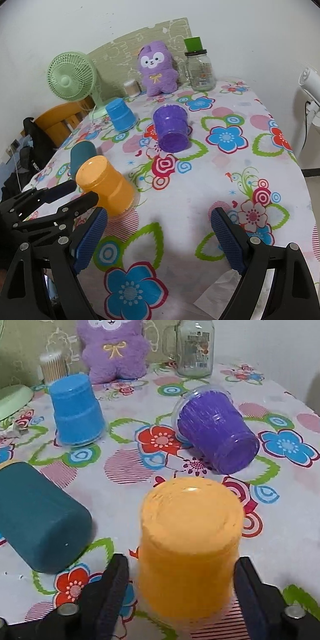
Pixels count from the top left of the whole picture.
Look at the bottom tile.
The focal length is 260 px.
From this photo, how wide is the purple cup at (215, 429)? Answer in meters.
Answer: 0.064 m
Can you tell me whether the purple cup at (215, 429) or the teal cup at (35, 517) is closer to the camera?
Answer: The teal cup
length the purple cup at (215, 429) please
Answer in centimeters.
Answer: 10.1 cm
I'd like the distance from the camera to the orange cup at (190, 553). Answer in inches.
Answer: 4.4 in
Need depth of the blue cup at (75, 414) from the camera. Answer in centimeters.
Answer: 28.1 cm
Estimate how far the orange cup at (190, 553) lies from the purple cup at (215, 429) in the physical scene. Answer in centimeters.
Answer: 16.3 cm
